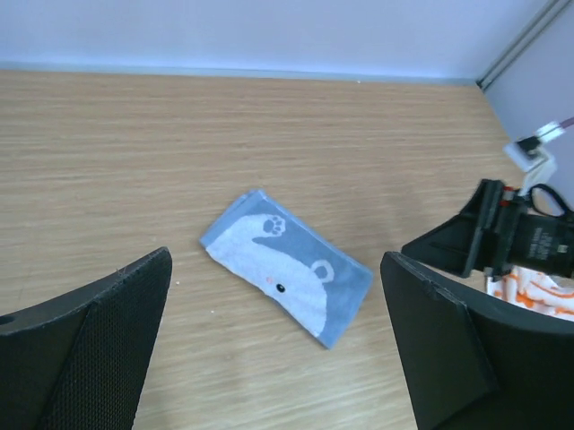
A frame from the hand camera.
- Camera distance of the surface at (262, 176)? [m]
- 0.576 m.
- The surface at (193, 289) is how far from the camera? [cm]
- 47.1 cm.
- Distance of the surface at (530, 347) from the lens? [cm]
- 6.4 cm.
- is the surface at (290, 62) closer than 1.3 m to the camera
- Yes.
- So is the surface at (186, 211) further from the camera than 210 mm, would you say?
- Yes.
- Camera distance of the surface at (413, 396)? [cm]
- 11.7 cm.
